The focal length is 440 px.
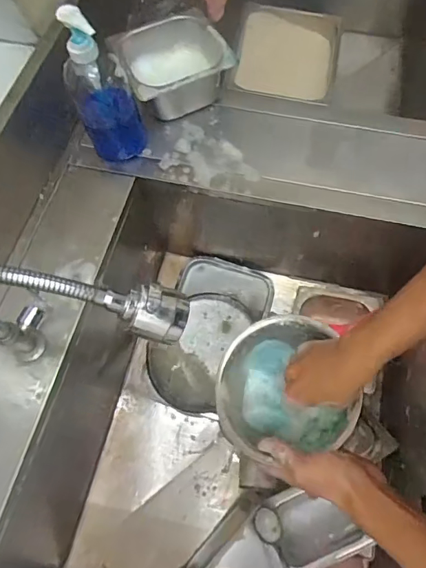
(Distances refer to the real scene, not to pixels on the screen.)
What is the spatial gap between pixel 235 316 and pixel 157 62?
1.675 ft

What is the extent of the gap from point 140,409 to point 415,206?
25.25 inches

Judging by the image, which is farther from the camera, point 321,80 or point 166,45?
point 321,80

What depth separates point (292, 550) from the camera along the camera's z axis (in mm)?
771

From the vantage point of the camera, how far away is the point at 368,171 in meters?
0.716

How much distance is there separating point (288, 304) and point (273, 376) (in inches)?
14.04

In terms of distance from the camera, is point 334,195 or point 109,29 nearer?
point 334,195

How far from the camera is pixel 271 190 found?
0.717 m

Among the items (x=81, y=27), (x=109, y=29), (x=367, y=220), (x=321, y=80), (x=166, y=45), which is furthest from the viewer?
(x=321, y=80)

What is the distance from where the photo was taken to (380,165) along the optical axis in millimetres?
719

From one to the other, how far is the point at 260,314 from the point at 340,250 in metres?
0.213

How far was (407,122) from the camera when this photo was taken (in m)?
0.743

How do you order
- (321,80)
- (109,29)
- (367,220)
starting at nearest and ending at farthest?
(367,220), (109,29), (321,80)

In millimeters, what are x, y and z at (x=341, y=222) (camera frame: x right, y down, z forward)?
(215, -104, 716)

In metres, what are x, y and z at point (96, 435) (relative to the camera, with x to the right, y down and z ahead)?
(-0.213, 0.276, 0.883)

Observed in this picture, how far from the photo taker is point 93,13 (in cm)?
98.7

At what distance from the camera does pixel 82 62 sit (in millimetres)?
604

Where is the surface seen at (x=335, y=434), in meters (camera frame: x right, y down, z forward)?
(0.151, 0.182, 0.554)

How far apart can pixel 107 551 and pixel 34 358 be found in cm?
41.7

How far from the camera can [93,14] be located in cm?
98.6

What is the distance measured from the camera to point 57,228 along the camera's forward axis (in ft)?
2.366

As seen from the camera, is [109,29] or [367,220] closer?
[367,220]

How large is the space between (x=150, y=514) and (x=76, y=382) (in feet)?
0.901
